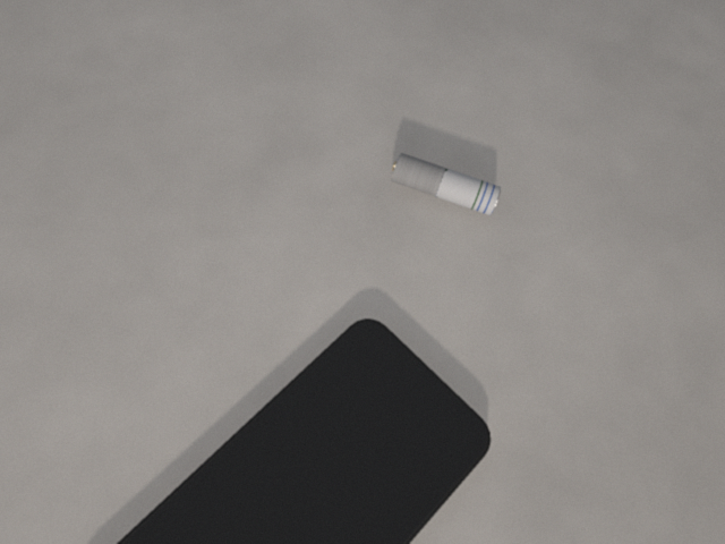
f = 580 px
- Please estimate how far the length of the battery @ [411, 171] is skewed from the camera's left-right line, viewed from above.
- About 20 degrees.
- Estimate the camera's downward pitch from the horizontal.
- About 66 degrees.
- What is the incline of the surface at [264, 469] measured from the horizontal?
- About 0 degrees.
